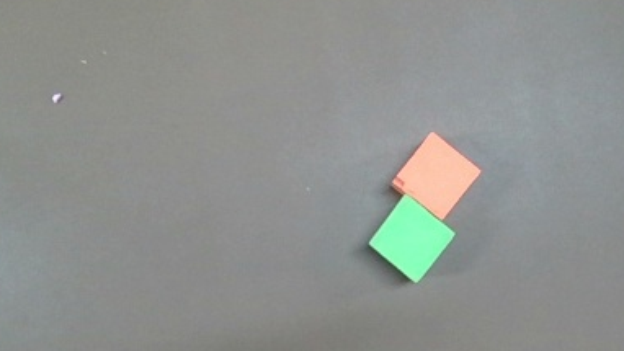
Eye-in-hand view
### Seen through the front of a slide of this image, which side holds the orange block near 438,173, left or right?
right

### For someone being photographed and looking back at this camera, is the orange block near 438,173 on their right or left?
left

